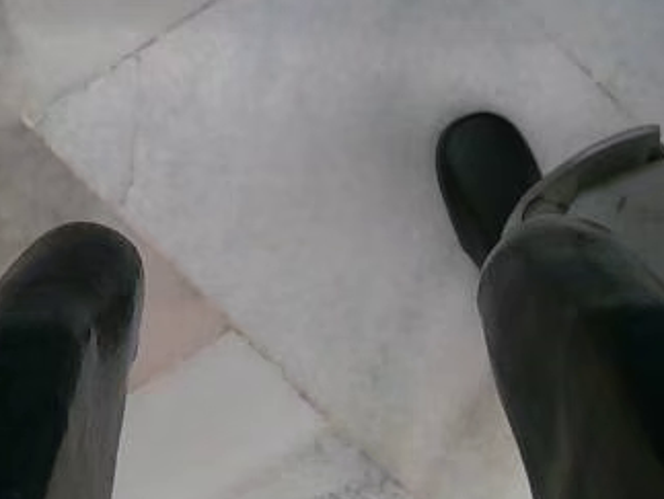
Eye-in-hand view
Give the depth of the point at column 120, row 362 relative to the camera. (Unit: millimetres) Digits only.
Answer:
90
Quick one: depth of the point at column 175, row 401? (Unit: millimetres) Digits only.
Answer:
654
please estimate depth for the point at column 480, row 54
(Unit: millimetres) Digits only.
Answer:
596
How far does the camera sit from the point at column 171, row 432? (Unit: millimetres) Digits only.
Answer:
660
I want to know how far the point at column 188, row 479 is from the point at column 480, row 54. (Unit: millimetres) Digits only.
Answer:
400
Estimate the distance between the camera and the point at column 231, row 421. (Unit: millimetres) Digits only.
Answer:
655
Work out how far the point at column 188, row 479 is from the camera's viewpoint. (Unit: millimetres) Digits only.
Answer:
667
